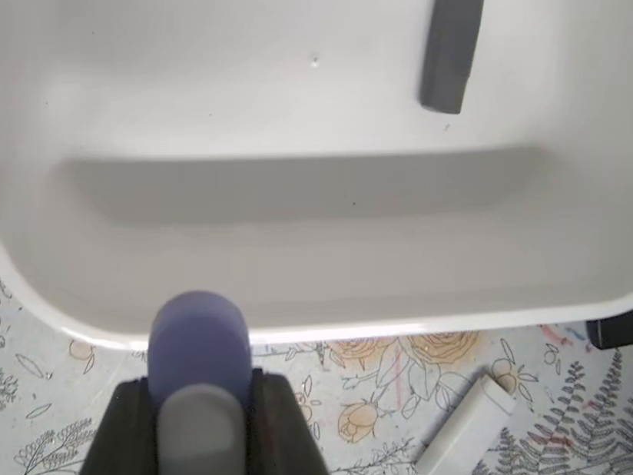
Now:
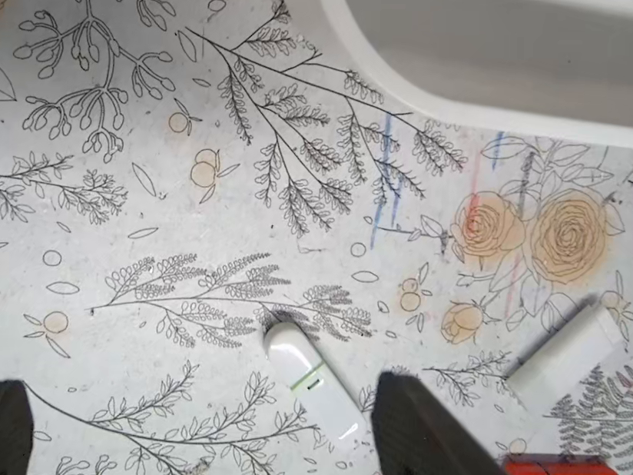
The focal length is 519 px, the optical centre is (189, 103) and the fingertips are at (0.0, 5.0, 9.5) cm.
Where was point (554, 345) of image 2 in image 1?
[451, 424]
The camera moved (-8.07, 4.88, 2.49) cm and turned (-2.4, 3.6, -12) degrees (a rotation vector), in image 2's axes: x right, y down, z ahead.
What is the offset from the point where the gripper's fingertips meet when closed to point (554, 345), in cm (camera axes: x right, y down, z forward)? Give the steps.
In image 1: (451, 424)
Lens distortion: small
Without the rotation = (451, 424) rotated by (2.4, -3.6, 12) degrees = (340, 429)
Parallax in x = 340 - 554 = -214 px
Pixels from centre = 340 - 189 = 151 px
Depth = (focal length · move right - pixels from centre · move ahead) / parallax = (519 · (-8.07) - 151 · 2.49) / (-214) = (-4188.33 - 375.99) / (-214) = -4564.32 / (-214) = 21.3 cm
Right of the camera ≈ 15.0 cm
Down from the camera ≈ 9.4 cm
From the fingertips = (right, down, depth) - fingertips = (15.0, 9.4, 21.3) - (0.0, 5.0, 9.5) = (15.0, 4.4, 11.8) cm
Would the fingertips close on that exact spot? no
